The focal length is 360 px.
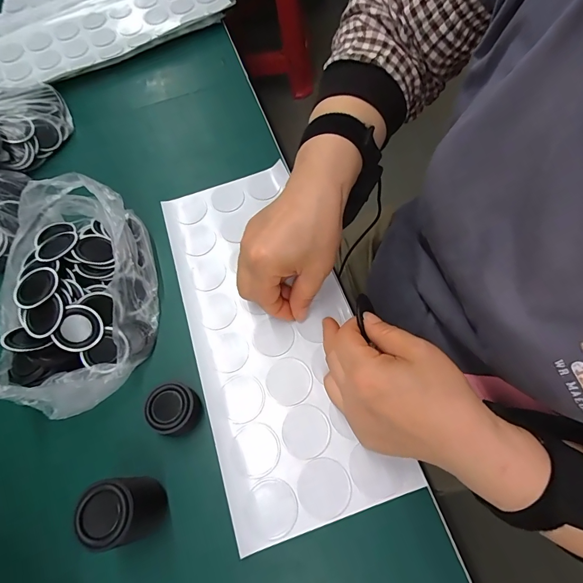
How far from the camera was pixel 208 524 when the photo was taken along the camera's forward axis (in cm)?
26.4

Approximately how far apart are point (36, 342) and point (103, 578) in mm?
181

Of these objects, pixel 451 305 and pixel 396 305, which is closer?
pixel 451 305

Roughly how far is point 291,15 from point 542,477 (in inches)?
66.63

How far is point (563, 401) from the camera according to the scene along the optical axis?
0.216m

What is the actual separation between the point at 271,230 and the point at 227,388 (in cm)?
13.7

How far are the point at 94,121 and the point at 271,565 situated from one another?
50.6 centimetres

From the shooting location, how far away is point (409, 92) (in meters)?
0.305

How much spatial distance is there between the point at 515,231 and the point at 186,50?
501 millimetres

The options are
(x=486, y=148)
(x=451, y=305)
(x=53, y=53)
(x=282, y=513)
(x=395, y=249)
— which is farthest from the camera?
(x=53, y=53)

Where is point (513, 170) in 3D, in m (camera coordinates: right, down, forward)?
(0.134, -0.073, 0.219)

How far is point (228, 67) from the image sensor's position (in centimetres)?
49.4

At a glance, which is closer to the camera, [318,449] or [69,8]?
[318,449]

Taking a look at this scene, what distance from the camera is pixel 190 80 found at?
1.585 feet

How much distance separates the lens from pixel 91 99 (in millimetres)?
472

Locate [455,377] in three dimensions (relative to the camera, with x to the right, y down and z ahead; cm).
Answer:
(10.3, 5.4, 22.8)

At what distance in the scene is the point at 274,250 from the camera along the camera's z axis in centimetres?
26.6

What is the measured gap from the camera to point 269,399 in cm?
29.8

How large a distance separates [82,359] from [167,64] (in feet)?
1.352

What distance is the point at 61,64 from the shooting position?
1.635 feet

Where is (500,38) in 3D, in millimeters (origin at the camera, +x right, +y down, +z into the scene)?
(128, -155, 224)

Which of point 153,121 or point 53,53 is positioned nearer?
point 153,121

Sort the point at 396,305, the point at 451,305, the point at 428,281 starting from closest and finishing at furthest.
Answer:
1. the point at 451,305
2. the point at 428,281
3. the point at 396,305
